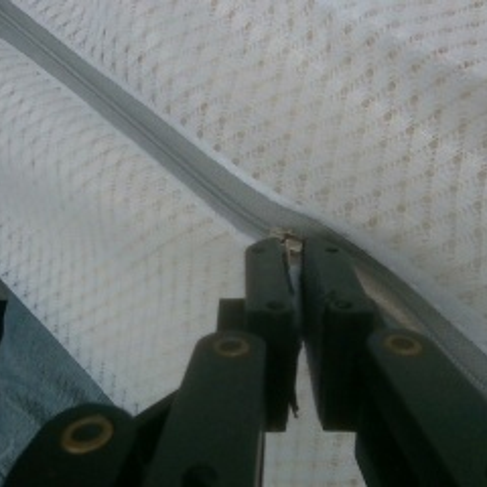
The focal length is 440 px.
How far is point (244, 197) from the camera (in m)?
0.149
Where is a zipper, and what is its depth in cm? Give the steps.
Pixel: (258, 212)
Edges: (233, 223), (258, 188)
Size in the image = sqrt((258 - 233)^2 + (223 - 188)^2) = 43 px
Physical size: about 1.5 cm
Depth = focal length * physical size / size in the image = 440 * 1.5 / 43 = 15.3 cm
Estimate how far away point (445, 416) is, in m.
0.055
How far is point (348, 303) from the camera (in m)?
0.077
